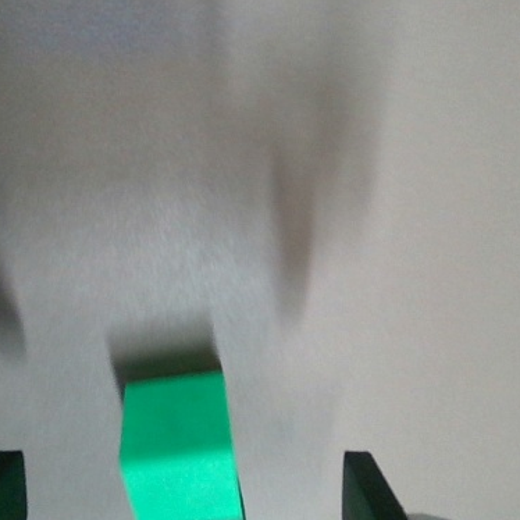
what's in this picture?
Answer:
a bright green block sits on a plain greyish surface near two dark gripper fingers, with some blurry shadows around.
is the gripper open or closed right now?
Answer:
it's open
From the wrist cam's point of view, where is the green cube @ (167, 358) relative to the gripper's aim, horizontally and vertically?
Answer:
8 mm to the left and 33 mm up
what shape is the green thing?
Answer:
it's a boxy block with flat sides and straight edges.
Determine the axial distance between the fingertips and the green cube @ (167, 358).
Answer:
29 mm
